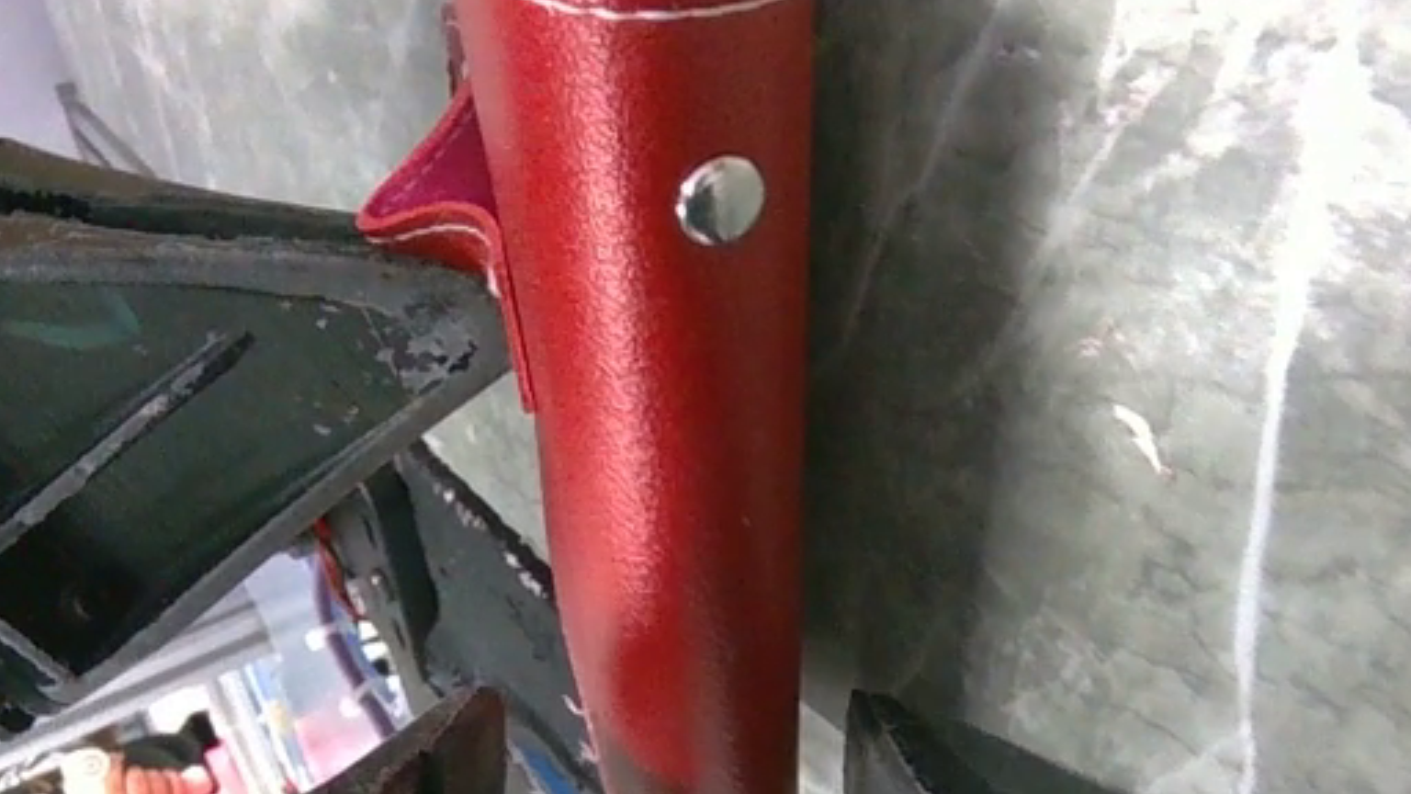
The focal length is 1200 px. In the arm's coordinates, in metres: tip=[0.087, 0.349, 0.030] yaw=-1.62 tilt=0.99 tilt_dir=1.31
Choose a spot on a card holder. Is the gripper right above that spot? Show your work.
Card holder: at (607, 177)
Spot straight below the gripper: (675, 723)
Gap right in the image ~ 0.008 m (measured in the arm's xy plane; from this camera angle, the point appears left of the landing spot)
Gap up in the image ~ 0.075 m
Image right, in the arm's axes = (cos(yaw), sin(yaw)) = (cos(-1.62), sin(-1.62)) = (-0.049, -0.999)
Image up, in the arm's axes = (-sin(yaw), cos(yaw)) = (0.999, -0.049)
Move = gap right * image right + gap up * image up = 0.008 * (-0.049, -0.999) + 0.075 * (0.999, -0.049) = (0.075, -0.012) m
Goal = tip + move = (0.087, 0.349) + (0.075, -0.012) = (0.162, 0.337) m
Length of the move = sqrt(0.075**2 + (-0.012)**2) = 0.076 m
Lined up (within 0.02 m)? 0.076 >= 0.02, so no
